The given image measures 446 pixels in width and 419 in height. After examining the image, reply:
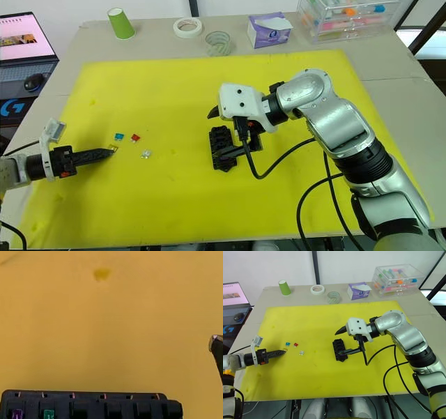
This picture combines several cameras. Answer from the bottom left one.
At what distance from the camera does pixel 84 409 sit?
0.534 ft

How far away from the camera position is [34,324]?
0.205 m

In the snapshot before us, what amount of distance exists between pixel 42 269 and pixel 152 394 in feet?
0.361

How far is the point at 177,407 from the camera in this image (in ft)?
0.566

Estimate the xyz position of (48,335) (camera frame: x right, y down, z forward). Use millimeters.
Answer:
(-40, 0, 205)

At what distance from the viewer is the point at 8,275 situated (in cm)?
21.4

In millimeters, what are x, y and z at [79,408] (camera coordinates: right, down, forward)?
(-16, 36, 162)

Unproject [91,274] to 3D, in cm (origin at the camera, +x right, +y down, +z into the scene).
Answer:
(-1.5, -4.3, 23.3)

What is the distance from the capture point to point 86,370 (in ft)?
0.664

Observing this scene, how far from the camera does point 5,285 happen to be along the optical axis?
211mm

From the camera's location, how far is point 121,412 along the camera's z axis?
169mm

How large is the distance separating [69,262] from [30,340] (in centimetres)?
6.6

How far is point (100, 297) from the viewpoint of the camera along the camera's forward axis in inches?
8.93

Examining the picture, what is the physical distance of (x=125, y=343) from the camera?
0.216 meters
